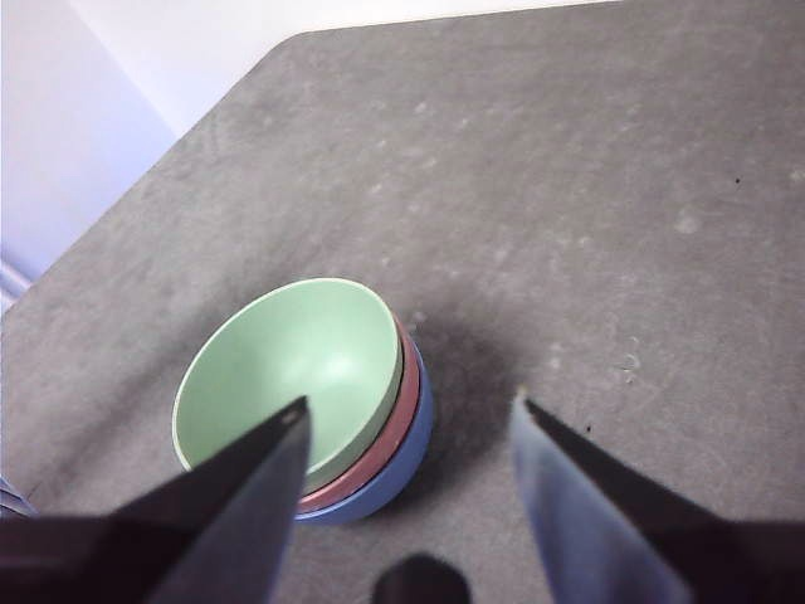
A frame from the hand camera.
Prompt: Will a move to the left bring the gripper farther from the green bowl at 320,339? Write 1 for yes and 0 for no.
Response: 0

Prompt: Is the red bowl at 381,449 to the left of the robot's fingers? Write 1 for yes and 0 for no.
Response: 1

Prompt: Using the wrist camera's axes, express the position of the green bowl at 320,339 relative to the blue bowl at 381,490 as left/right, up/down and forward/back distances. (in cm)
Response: Left 5.0 cm / up 8.5 cm / forward 8.0 cm

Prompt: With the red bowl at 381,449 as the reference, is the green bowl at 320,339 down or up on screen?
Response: Up

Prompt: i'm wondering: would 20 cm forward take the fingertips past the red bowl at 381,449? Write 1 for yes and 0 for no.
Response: 1

